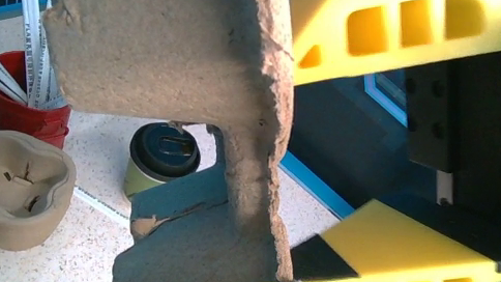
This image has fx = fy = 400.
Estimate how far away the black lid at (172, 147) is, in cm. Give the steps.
True span ~ 8.2 cm
Edges: (133, 159), (194, 141)
Span in the image = sqrt((194 - 133)**2 + (159 - 141)**2) = 64 px
Distance = focal length * true span / span in the image = 400 * 8.2 / 64 = 51.2 cm
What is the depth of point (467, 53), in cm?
9.6
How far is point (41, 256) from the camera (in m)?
0.467
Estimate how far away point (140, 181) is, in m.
0.507
